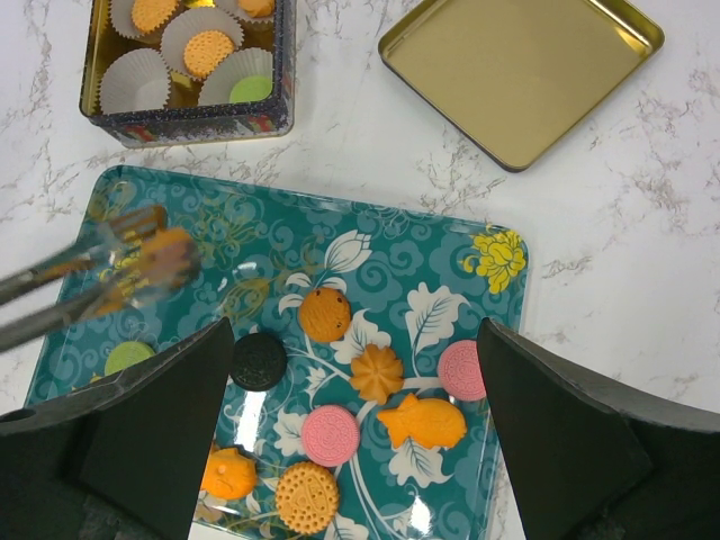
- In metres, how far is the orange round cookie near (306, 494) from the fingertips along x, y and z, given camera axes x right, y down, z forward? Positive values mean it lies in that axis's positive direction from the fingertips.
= (-0.036, 0.143, 0.170)
